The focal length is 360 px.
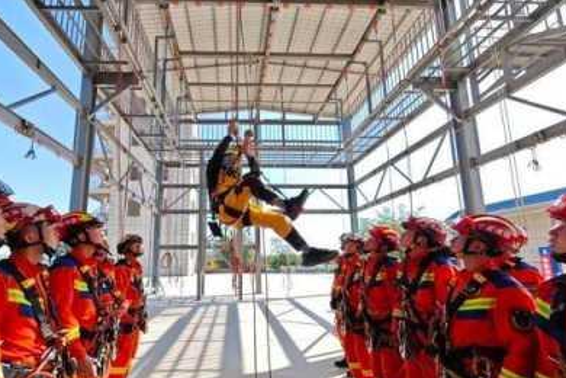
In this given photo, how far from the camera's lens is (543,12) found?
17.7 ft

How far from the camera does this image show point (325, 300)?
47.2 feet

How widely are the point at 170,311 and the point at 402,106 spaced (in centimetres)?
936

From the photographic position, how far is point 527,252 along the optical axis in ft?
24.6

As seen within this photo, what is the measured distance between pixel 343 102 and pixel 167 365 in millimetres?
11999

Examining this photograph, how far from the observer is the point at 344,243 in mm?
6463

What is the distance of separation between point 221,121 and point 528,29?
11494 millimetres

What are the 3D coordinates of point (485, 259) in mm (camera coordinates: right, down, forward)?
(1389, 509, 2683)

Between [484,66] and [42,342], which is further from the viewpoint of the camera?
[484,66]

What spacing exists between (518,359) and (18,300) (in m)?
3.08

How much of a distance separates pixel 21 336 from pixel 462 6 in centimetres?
792

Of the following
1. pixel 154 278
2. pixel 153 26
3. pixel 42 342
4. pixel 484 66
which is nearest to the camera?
pixel 42 342

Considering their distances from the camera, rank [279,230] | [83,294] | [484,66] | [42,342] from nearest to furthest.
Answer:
[42,342]
[83,294]
[279,230]
[484,66]

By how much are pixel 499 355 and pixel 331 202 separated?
13812 millimetres

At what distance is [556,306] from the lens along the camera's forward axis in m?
1.93

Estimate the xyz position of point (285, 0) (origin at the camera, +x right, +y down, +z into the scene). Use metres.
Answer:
(-0.03, -3.56, 7.33)

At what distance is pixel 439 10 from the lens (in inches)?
276

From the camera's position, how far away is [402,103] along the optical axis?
36.5 feet

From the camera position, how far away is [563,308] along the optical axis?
1.90 meters

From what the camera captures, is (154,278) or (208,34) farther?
(154,278)

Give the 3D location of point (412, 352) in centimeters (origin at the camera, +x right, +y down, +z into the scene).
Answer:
(115, 149, 332)

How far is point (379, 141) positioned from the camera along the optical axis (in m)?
12.3
